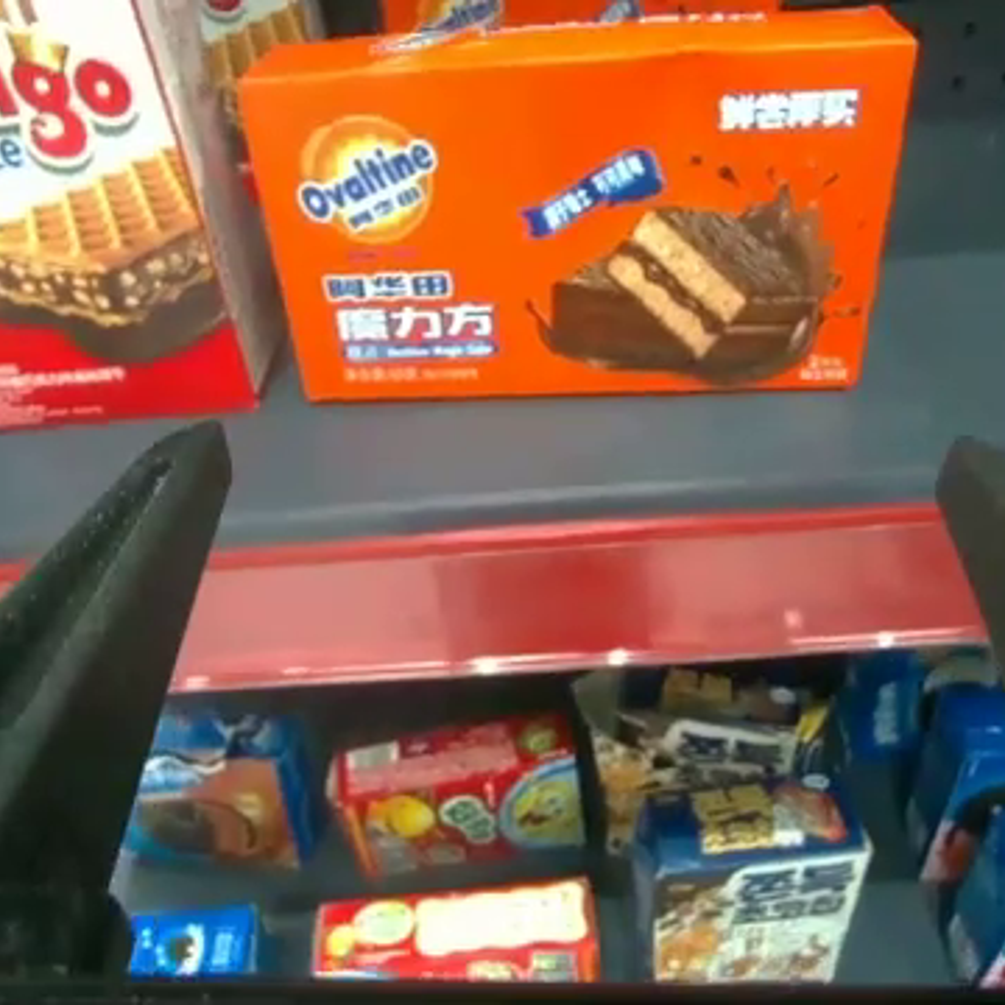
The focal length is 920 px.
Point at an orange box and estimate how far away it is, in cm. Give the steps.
Pixel: (576, 205)
Endpoints: (269, 226), (888, 196)
Size in pixels = sqrt((888 - 269)**2 + (226 - 196)**2) = 620 px
Real size ~ 16.2 cm
Distance from the camera = focal length * real size / size in pixels = 920 * 16.2 / 620 = 24.0 cm
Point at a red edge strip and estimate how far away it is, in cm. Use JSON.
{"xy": [682, 587], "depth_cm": 23.3}
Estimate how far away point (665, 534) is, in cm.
22.9
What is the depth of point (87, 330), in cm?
25.6
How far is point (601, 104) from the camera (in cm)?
22.2
